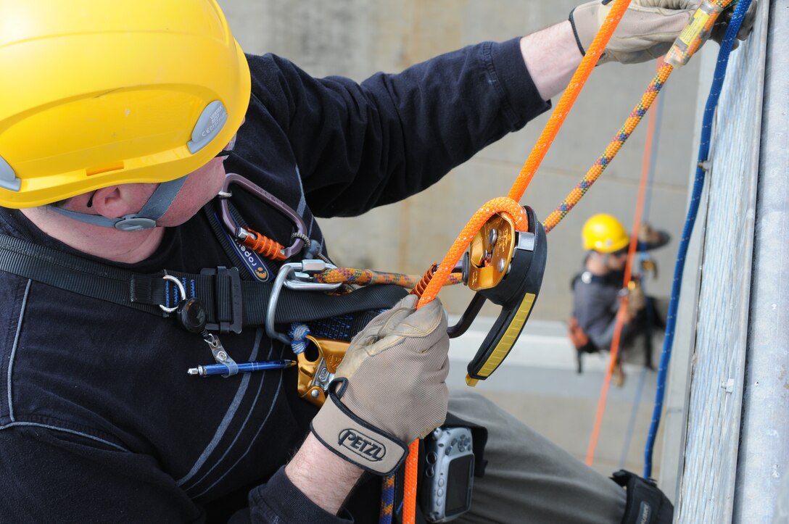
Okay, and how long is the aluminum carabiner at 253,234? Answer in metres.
About 0.12 m.

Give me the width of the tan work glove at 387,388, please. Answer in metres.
About 0.12 m.

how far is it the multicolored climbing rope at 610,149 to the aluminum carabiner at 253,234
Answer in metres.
About 0.42 m.

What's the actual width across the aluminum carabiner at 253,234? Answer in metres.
About 0.07 m.

